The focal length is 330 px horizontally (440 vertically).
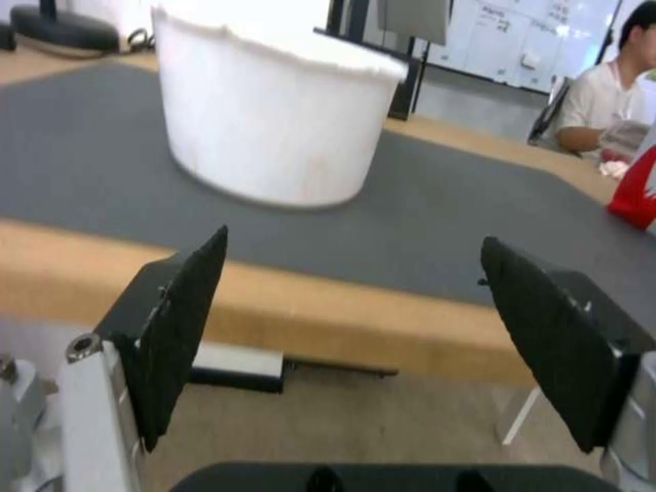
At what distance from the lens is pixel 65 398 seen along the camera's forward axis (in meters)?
0.07

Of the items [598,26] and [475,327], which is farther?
[598,26]

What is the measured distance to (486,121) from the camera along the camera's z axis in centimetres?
299.9

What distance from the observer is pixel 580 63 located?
2.73 meters

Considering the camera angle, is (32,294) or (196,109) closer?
(32,294)

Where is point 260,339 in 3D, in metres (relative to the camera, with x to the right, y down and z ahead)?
(-0.039, 0.040, 0.196)

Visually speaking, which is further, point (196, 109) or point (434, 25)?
point (434, 25)

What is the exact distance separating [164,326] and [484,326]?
0.20 m

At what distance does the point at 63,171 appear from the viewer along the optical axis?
0.787 feet

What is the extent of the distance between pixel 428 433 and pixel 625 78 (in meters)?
1.92

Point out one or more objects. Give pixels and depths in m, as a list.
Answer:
- bowl (273, 116): 0.225 m

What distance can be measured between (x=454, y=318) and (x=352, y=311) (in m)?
0.07

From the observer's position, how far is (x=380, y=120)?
11.09 inches

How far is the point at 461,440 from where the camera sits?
1142 mm

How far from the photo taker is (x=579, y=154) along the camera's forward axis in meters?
1.79

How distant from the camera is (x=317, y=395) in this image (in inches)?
45.11

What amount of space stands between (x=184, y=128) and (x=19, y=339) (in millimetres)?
1086

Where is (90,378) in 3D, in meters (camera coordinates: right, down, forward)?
(-0.050, 0.021, 0.069)
